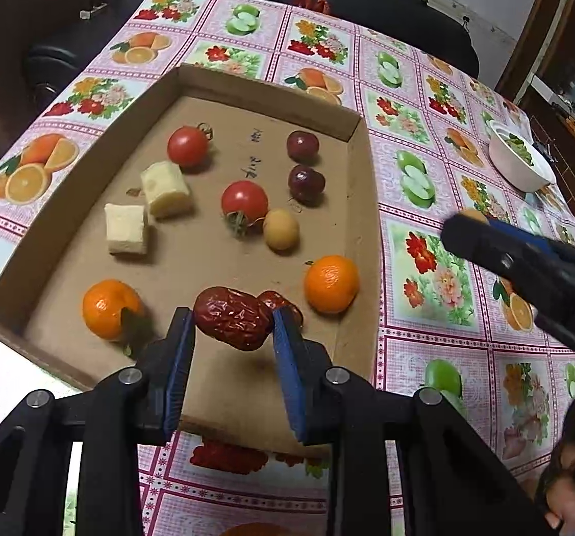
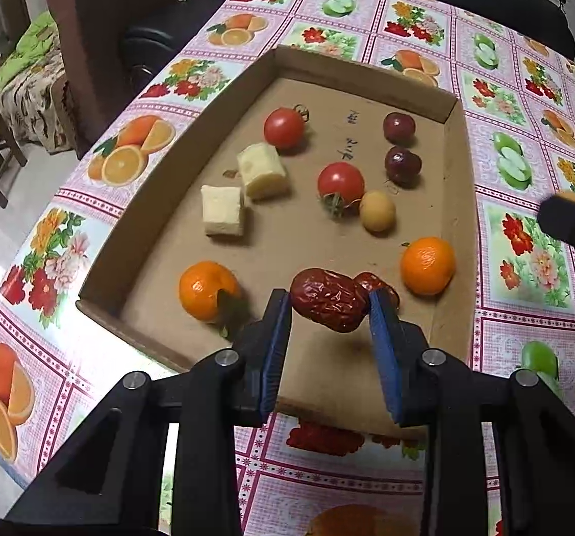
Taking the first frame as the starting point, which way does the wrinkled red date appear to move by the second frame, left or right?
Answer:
right
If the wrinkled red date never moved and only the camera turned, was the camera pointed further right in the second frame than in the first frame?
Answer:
no
